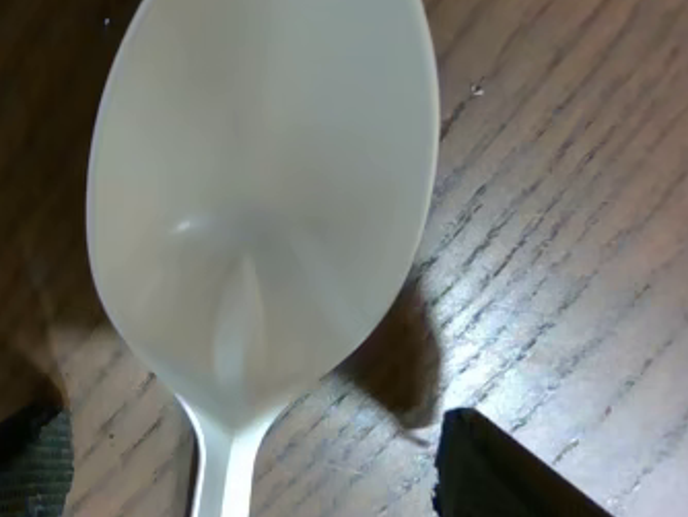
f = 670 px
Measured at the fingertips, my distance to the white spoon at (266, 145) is 46 millimetres.
